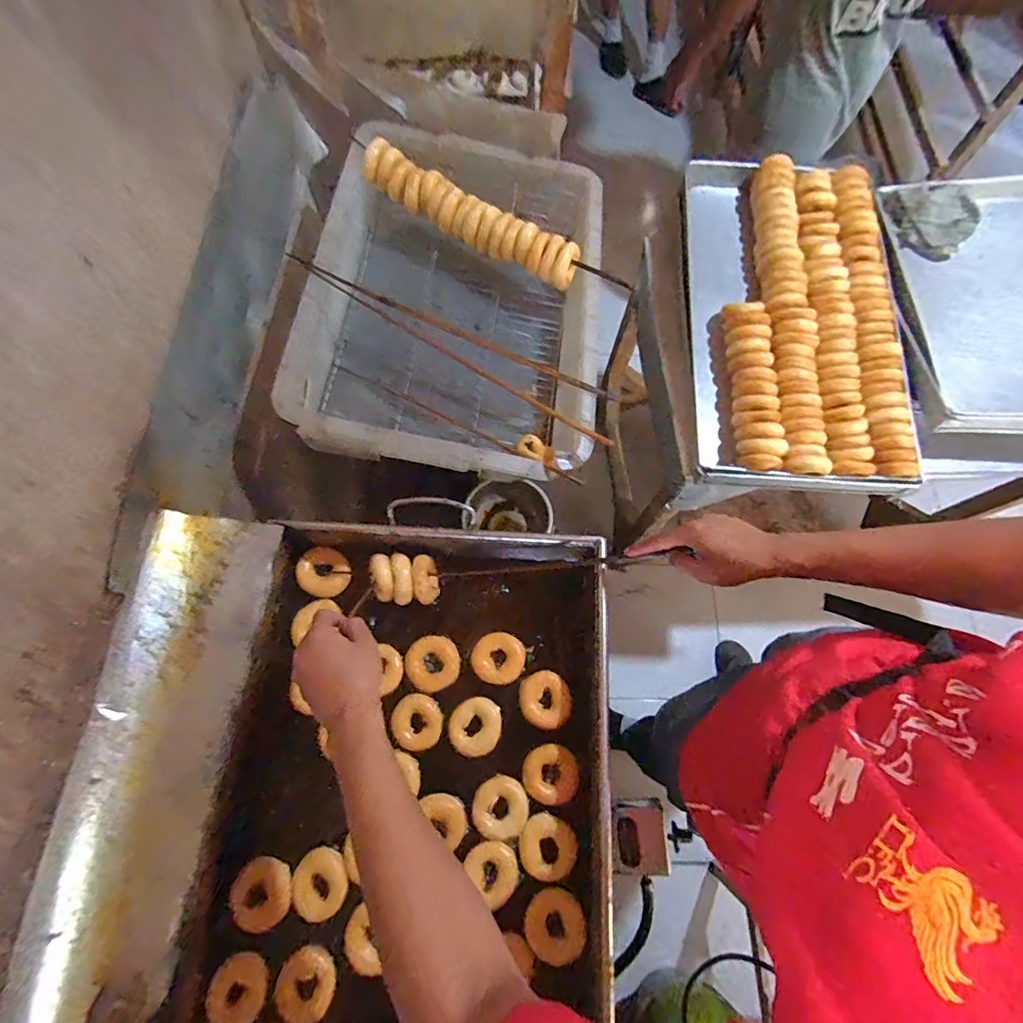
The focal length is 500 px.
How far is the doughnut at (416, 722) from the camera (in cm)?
69.0
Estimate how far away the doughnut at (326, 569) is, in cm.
74.1
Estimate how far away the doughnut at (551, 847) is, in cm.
63.4
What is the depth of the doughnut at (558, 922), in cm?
60.9
